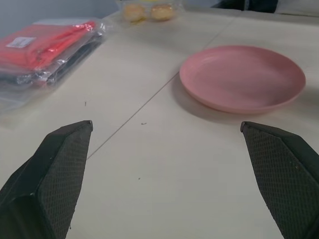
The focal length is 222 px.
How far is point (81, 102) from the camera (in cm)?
39.8
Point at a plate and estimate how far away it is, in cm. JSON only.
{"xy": [241, 78], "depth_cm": 38.0}
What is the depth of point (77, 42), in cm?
49.5
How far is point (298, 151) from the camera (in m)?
0.069
